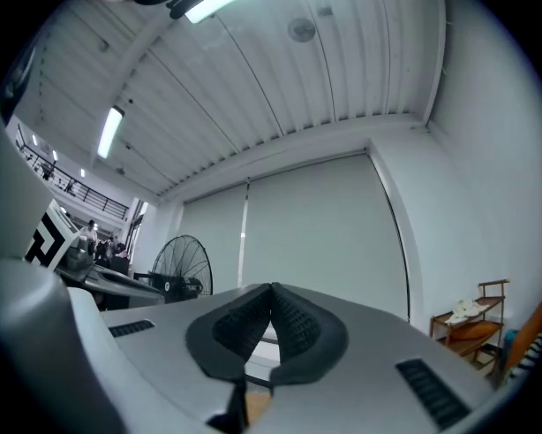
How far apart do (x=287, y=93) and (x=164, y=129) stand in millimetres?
1847

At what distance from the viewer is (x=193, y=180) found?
2.418 metres

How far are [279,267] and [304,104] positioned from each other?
79.60 inches

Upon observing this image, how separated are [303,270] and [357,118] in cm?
211.9

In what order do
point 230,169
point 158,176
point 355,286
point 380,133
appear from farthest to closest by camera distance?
point 158,176 > point 230,169 > point 380,133 > point 355,286

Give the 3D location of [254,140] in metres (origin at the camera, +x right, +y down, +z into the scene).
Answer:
(-0.250, -1.183, 1.892)

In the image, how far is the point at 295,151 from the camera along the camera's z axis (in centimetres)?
175.8

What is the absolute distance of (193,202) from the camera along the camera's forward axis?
2703 mm

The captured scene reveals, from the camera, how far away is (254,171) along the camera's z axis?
6.851 feet

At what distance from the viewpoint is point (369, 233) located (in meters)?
1.228

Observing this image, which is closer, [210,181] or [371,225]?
[371,225]

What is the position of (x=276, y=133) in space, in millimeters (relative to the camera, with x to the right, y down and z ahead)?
(86, -1237, 1790)

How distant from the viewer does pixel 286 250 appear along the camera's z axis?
4.987ft

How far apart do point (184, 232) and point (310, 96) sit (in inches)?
122.41

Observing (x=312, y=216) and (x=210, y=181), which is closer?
(x=312, y=216)

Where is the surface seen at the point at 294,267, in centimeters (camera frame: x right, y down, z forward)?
(25.6, 55.2, 141.2)

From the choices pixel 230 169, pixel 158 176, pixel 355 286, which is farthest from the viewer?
pixel 158 176

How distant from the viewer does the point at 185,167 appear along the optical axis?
2318 mm

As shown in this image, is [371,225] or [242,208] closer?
[371,225]

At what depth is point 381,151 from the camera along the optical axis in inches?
49.27

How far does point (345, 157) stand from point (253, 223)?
5.209 ft

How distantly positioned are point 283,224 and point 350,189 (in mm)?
934

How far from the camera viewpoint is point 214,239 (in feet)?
6.674
